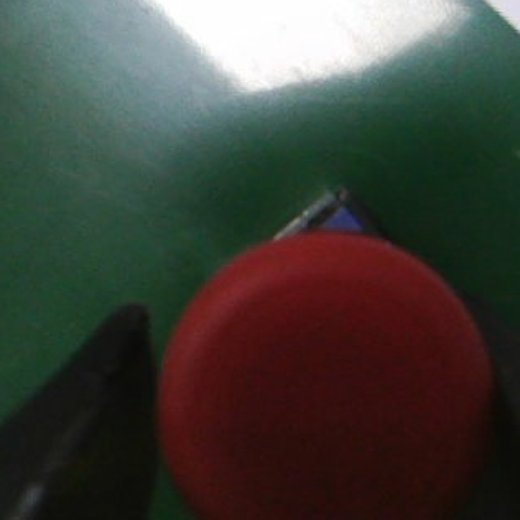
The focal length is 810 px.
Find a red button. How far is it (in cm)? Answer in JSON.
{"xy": [326, 382], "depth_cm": 9.1}
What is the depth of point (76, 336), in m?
0.164
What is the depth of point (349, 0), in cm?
16.2
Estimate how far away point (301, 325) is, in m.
0.091
